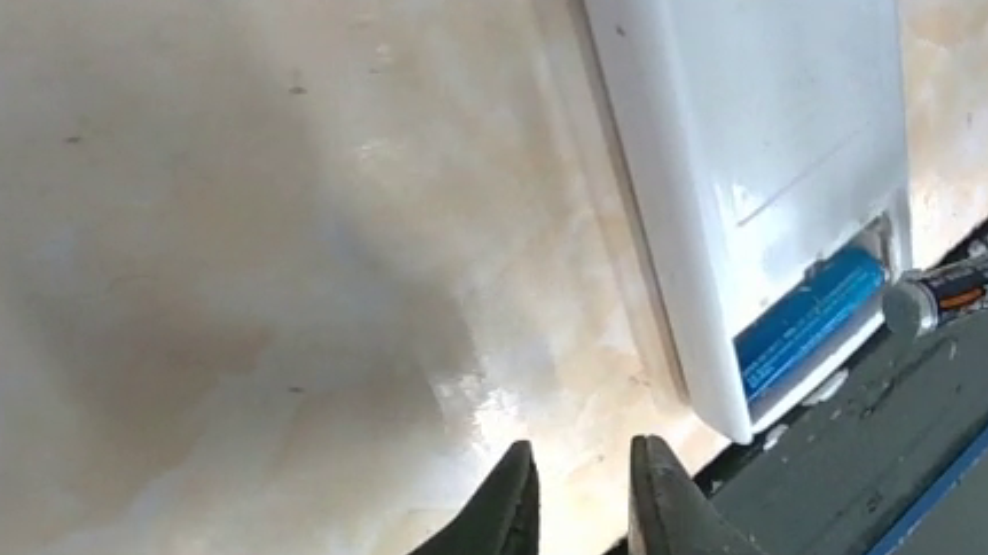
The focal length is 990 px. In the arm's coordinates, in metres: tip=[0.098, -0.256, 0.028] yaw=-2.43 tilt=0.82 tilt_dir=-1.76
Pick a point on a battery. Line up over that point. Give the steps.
Battery: at (934, 296)
Spot straight below the gripper: (513, 415)
Offset right in the image: about 0.060 m
Offset up in the image: about 0.018 m
Image right, in the arm's axes = (cos(yaw), sin(yaw)) = (cos(-2.43), sin(-2.43)) = (-0.757, -0.653)
Image up, in the arm's axes = (-sin(yaw), cos(yaw)) = (0.653, -0.757)
Move = offset right * image right + offset up * image up = 0.060 * (-0.757, -0.653) + 0.018 * (0.653, -0.757) = (-0.034, -0.053) m
New position = tip + move = (0.098, -0.256) + (-0.034, -0.053) = (0.064, -0.309) m
Length of the move = sqrt((-0.034)^2 + (-0.053)^2) = 0.063 m
Lined up to begin with (within 0.02 m)? 0.063 >= 0.02, so no
